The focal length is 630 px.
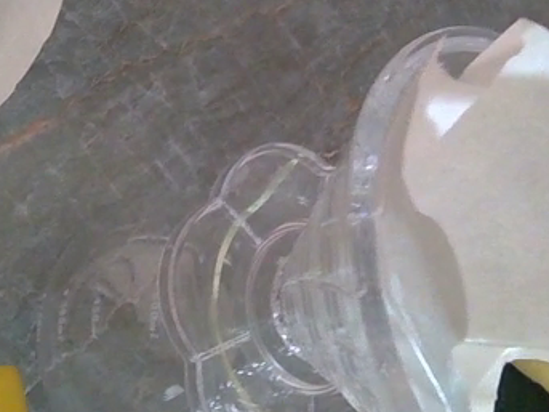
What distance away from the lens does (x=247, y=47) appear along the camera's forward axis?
1.137 feet

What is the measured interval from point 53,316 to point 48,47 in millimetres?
119

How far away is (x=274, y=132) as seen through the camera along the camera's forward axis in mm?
344

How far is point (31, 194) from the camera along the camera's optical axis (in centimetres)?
25.8

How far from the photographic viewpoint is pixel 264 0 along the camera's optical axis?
14.29 inches

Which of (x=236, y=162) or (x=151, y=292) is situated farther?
(x=236, y=162)

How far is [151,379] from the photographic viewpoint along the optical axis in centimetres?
27.1

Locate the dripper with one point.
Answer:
(260, 321)

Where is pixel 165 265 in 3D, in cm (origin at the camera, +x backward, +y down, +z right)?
(-28.5, 2.6, -4.9)

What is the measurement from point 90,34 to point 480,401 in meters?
0.246

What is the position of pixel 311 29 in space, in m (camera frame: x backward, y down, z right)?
(-0.381, -0.108, 0.022)

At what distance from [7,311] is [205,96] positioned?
0.468 ft

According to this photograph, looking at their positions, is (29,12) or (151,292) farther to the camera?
(151,292)

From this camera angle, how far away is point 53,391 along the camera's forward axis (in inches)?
9.72

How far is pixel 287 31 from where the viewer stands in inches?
14.49

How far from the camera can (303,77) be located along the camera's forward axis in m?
0.366

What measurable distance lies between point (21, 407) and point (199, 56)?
0.254m

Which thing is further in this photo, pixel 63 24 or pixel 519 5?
pixel 519 5
